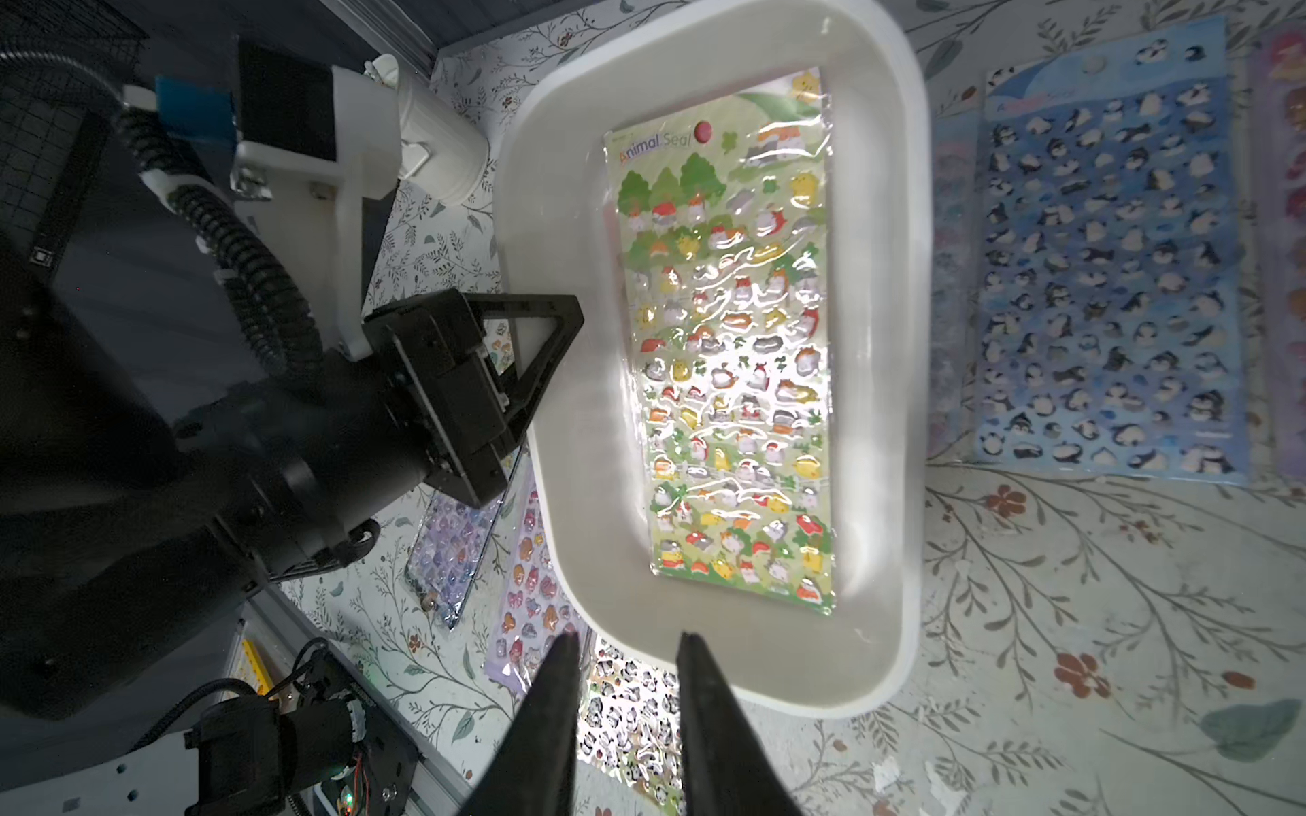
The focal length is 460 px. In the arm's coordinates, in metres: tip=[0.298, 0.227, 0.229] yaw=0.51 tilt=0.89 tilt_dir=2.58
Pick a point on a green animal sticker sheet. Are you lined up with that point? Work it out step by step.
Green animal sticker sheet: at (718, 171)
Spot straight below the gripper: (635, 661)
Error right in the picture ≈ 0.003 m
Error up in the picture ≈ 0.162 m
Picture right, in the arm's axes = (cos(yaw), sin(yaw)) = (cos(0.51), sin(0.51)) = (0.873, 0.488)
Picture up, in the arm's axes = (-sin(yaw), cos(yaw)) = (-0.488, 0.873)
Move = error right × picture right + error up × picture up = 0.003 × (0.873, 0.488) + 0.162 × (-0.488, 0.873) = (-0.076, 0.143) m
Target = tip + move = (0.298, 0.227) + (-0.076, 0.143) = (0.222, 0.370) m
Length of the move = √((-0.076)² + 0.143²) = 0.162 m
Lined up (within 0.02 m)? 0.162 ≥ 0.02, so no
